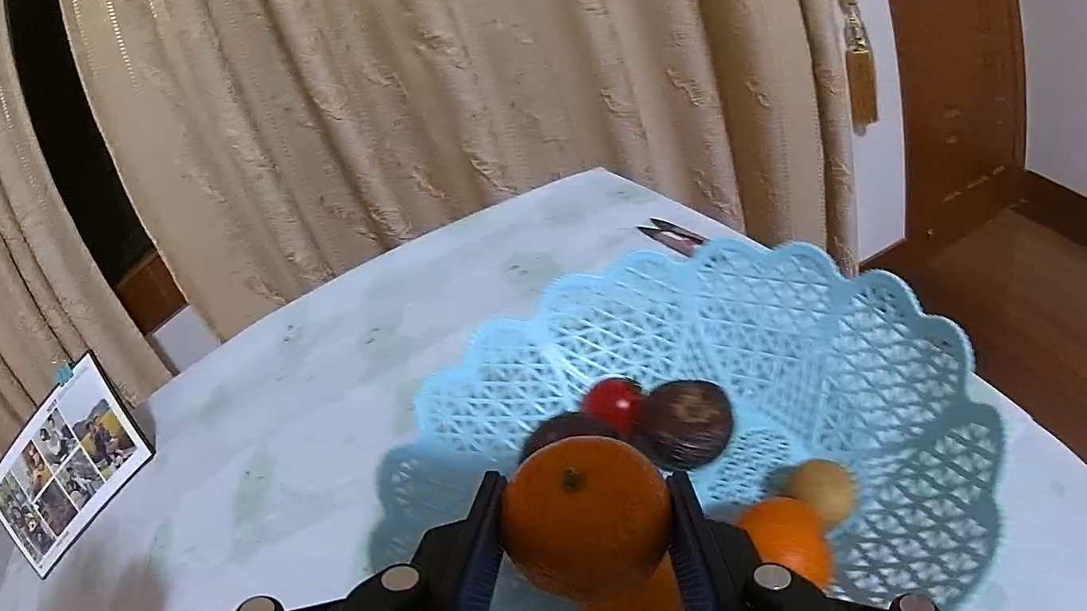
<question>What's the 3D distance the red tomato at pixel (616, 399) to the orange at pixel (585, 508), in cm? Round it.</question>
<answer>11 centimeters</answer>
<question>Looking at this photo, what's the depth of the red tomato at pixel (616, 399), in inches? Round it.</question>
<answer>8 inches</answer>
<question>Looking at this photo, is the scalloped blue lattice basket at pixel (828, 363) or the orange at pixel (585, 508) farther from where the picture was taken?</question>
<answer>The scalloped blue lattice basket</answer>
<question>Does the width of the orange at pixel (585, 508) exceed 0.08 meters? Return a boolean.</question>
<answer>False</answer>
